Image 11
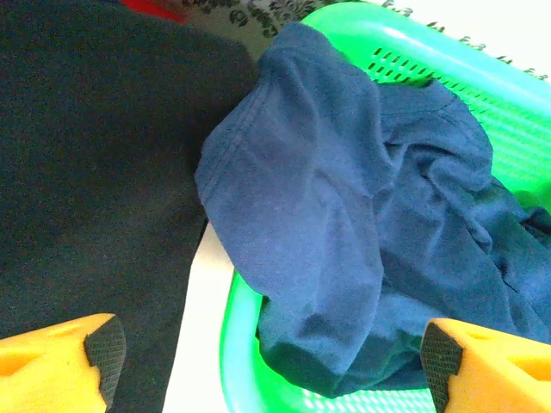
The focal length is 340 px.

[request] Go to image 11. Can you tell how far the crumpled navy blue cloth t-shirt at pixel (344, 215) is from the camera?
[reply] 21.2 centimetres
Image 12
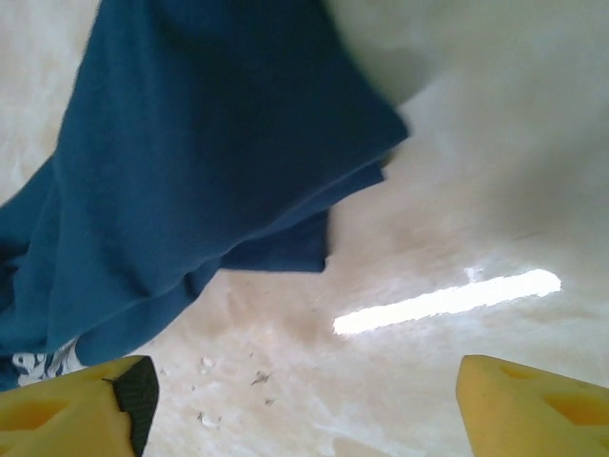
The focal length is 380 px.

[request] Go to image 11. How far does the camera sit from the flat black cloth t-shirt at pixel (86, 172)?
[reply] 12.7 centimetres
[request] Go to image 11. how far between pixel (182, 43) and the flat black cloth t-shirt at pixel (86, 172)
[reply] 6.8 centimetres
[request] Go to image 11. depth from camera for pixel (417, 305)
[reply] 24.6 centimetres
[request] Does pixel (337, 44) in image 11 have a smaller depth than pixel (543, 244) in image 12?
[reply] no
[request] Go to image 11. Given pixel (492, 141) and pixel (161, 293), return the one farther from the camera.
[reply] pixel (492, 141)
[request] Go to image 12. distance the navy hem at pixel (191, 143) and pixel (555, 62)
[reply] 10.1 centimetres
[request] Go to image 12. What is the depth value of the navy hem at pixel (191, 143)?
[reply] 11.4 centimetres
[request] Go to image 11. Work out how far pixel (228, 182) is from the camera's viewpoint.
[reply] 14.5 centimetres
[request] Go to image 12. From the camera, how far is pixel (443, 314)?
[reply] 13.6 centimetres
